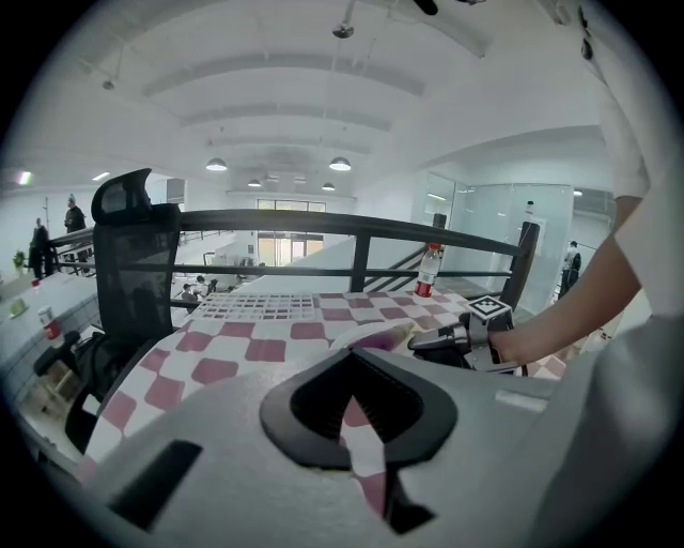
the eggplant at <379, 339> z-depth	28cm
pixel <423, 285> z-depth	56cm
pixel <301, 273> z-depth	67cm
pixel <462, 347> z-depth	23cm
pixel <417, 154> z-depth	262cm
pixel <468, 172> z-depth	308cm
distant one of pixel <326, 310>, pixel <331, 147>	pixel <331, 147>
